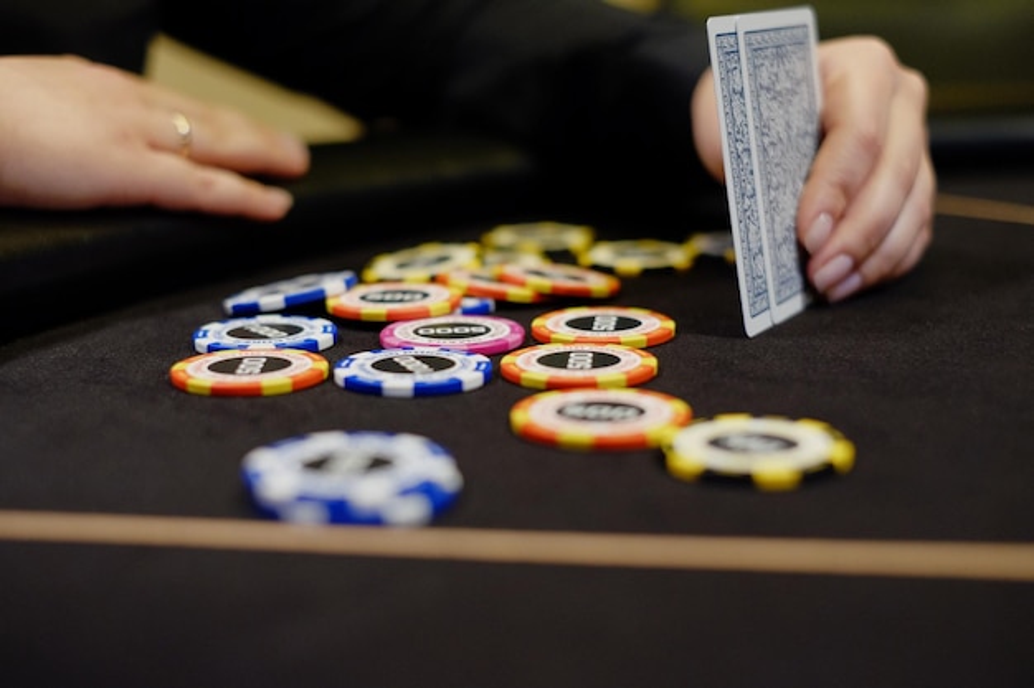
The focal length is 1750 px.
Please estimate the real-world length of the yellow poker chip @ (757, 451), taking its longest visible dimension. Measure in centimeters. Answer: Approx. 4 centimetres
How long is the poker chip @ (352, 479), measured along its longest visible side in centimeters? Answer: Approx. 4 centimetres
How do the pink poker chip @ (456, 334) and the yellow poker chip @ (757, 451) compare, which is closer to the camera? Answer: The yellow poker chip
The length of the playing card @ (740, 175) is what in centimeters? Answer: Approx. 9 centimetres
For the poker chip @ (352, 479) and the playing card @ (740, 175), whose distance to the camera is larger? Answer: The playing card
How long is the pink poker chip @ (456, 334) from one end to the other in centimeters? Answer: Approx. 4 centimetres
